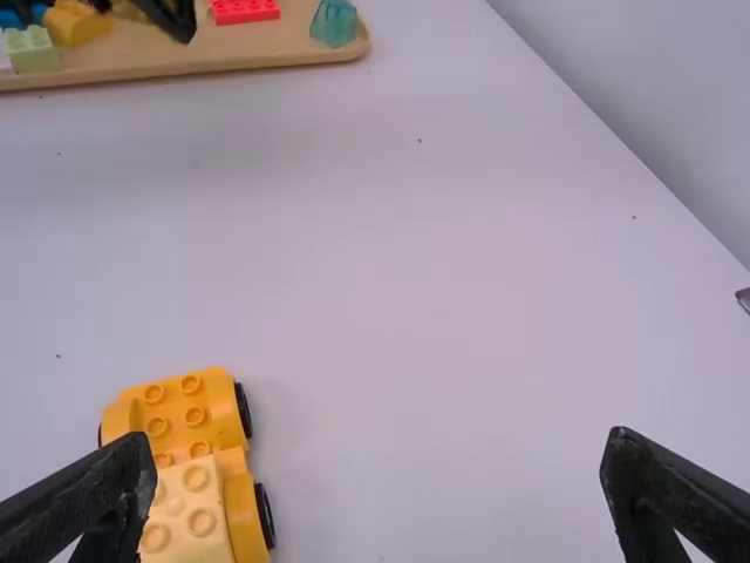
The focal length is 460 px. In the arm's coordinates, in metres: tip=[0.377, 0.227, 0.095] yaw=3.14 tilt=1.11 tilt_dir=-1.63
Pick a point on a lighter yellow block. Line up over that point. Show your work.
Lighter yellow block: pixel (191, 504)
Going straight down, the gripper lands at: (347, 550)
Gap right in the picture ≈ -0.060 m
Gap up in the picture ≈ 0.009 m
Picture right, in the arm's axes = (cos(yaw), sin(yaw)) = (cos(3.14), sin(3.14)) = (-1.000, 0.002)
Picture up, in the arm's axes = (-sin(yaw), cos(yaw)) = (-0.002, -1.000)
Move = gap right × picture right + gap up × picture up = -0.060 × (-1.000, 0.002) + 0.009 × (-0.002, -1.000) = (0.060, -0.009) m
New position = tip + move = (0.377, 0.227) + (0.060, -0.009) = (0.437, 0.218) m
Length of the move = √(0.060² + (-0.009)²) = 0.061 m
Lined up to begin with (within 0.02 m)? 0.061 ≥ 0.02, so no
